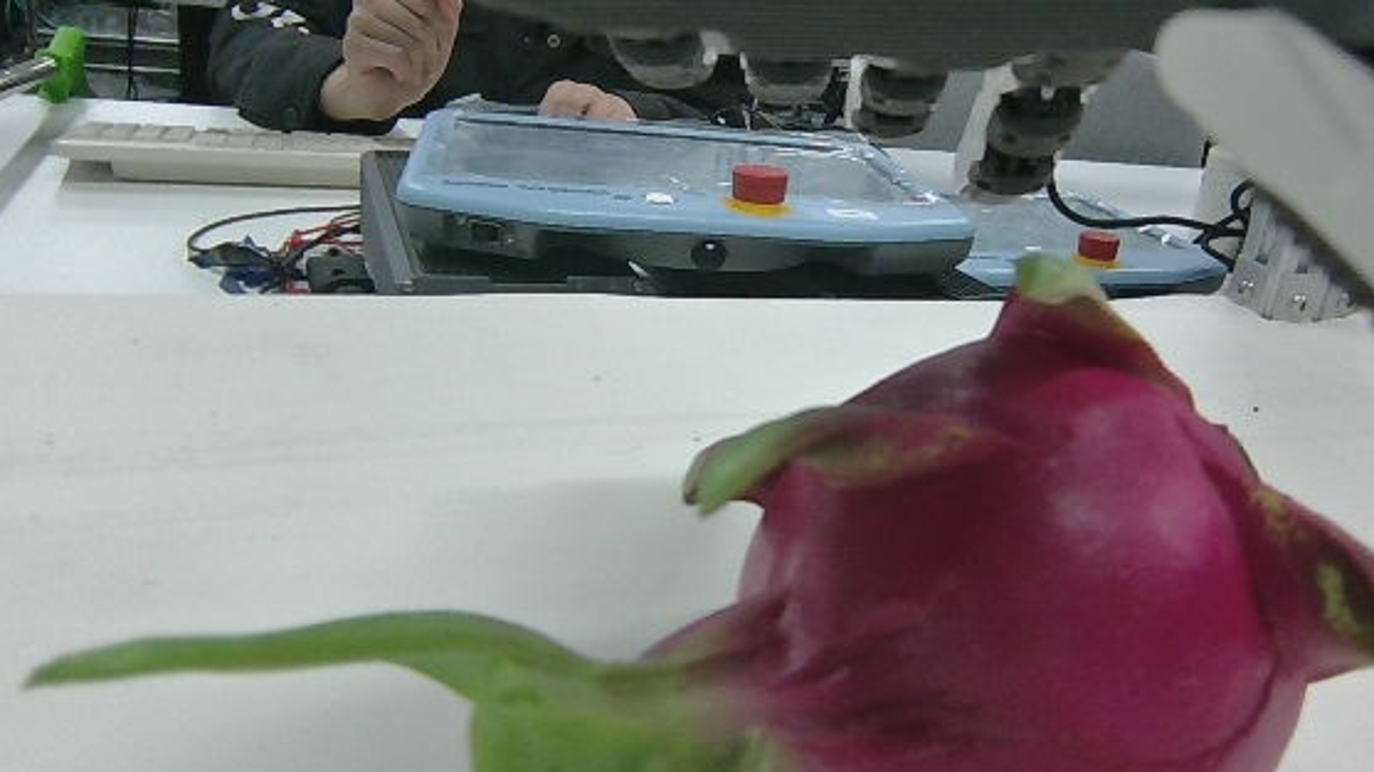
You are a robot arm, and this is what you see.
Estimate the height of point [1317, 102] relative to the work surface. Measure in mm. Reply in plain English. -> Point [1317, 102] is 161 millimeters above the work surface.
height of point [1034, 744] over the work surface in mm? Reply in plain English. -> Relative to the work surface, the height of point [1034, 744] is 74 millimeters.
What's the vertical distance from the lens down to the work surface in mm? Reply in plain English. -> The lens's height over the work surface is 170 millimeters.
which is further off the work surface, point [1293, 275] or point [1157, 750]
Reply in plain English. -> Of point [1293, 275] and point [1157, 750], point [1157, 750] is higher.
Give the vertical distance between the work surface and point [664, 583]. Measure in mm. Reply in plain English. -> Point [664, 583] is 0 millimeters above the work surface.
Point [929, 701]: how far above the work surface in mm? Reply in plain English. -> Measured up from the work surface, point [929, 701] is at 74 millimeters.
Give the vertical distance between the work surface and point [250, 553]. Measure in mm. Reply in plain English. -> Point [250, 553] is 0 millimeters above the work surface.
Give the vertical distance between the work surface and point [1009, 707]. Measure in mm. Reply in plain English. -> Relative to the work surface, the height of point [1009, 707] is 77 millimeters.
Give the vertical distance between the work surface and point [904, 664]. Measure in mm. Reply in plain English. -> Relative to the work surface, the height of point [904, 664] is 77 millimeters.
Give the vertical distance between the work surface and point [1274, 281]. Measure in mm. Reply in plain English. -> Relative to the work surface, the height of point [1274, 281] is 20 millimeters.
